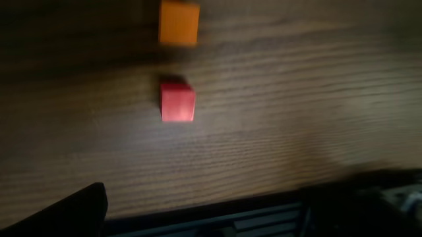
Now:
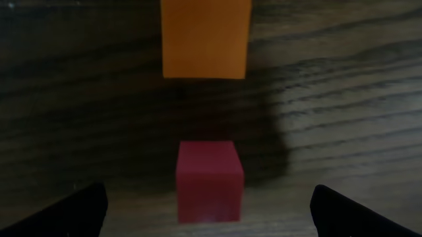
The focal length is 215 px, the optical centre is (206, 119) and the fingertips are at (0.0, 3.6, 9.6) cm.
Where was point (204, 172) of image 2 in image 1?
[176, 90]
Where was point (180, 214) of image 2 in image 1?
[163, 115]
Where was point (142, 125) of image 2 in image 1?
[139, 71]
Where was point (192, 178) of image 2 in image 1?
[170, 93]
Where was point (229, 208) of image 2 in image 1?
[188, 110]
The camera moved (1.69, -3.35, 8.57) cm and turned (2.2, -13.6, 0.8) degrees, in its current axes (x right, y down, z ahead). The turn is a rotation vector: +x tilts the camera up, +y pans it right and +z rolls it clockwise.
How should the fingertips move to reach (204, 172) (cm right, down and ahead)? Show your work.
Same point in image 1: (176, 90)
Lens distortion: small
Without the rotation = (176, 90) rotated by (-2.2, 13.6, -0.8) degrees = (227, 99)
Parallax in y = 99 - 172 = -73 px
Pixels from centre = 99 - 119 = -20 px
Depth = (focal length × move down - pixels from centre × move ahead) / parallax = (215 × (-3.35) - (-20) × 8.57) / (-73) = (-720.25 - (-171.4)) / (-73) = -548.85 / (-73) = 7.5 cm
Right of the camera = (x - centre x) × depth / focal length = (204 - 206) × 7.5 / 215 = -0.1 cm
Down from the camera = (y - centre y) × depth / focal length = (172 - 119) × 7.5 / 215 = 1.8 cm
Offset = (right, down, depth) - fingertips = (-0.1, 1.8, 7.5) - (0.0, 3.6, 9.6) = (-0.1, -1.8, -2.1) cm
Is that point where the fingertips would close? no
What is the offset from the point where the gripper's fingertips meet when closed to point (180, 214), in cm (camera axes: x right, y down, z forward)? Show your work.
Same point in image 1: (163, 115)
Lens distortion: small
Without the rotation = (163, 115) rotated by (-2.2, 13.6, -0.8) degrees = (215, 124)
Parallax in y = 124 - 214 = -90 px
Pixels from centre = 124 - 119 = 5 px
Depth = (focal length × move down - pixels from centre × move ahead) / parallax = (215 × (-3.35) - 5 × 8.57) / (-90) = (-720.25 - 42.85) / (-90) = -763.1 / (-90) = 8.5 cm
Right of the camera = (x - centre x) × depth / focal length = (180 - 206) × 8.5 / 215 = -1.0 cm
Down from the camera = (y - centre y) × depth / focal length = (214 - 119) × 8.5 / 215 = 3.8 cm
Offset = (right, down, depth) - fingertips = (-1.0, 3.8, 8.5) - (0.0, 3.6, 9.6) = (-1.0, 0.2, -1.1) cm
Is that point where the fingertips would close? yes
